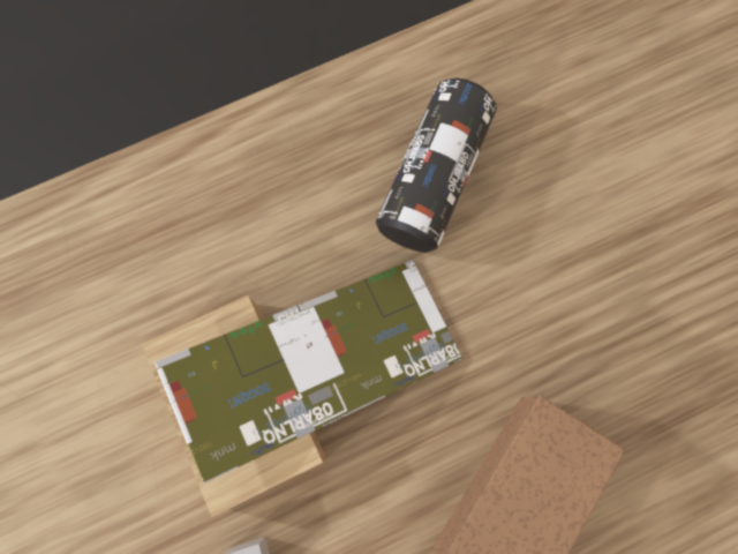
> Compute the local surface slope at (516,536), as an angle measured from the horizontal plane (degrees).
0
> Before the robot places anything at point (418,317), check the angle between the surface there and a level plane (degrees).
18
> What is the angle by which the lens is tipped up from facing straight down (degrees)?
12
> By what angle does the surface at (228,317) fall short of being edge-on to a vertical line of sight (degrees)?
90
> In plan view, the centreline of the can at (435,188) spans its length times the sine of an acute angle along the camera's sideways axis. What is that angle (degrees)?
24
